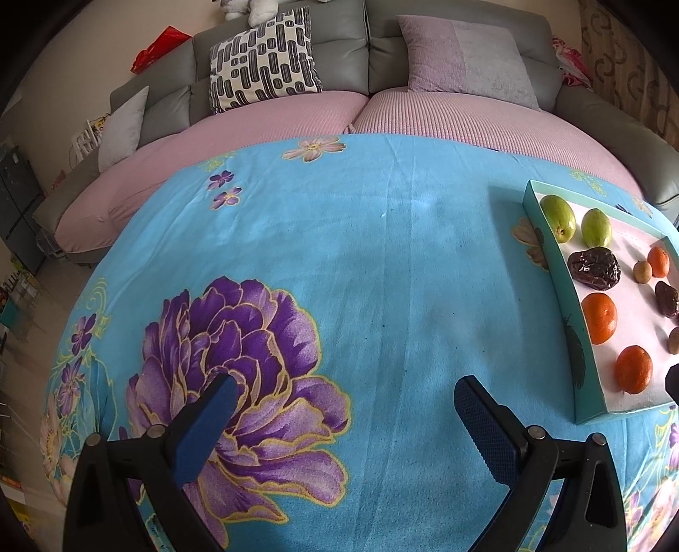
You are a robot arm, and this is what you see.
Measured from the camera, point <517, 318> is 147 millimetres away.
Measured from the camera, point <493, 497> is 89 millimetres away.
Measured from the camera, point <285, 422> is 131 millimetres away.
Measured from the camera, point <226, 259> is 208 millimetres away.
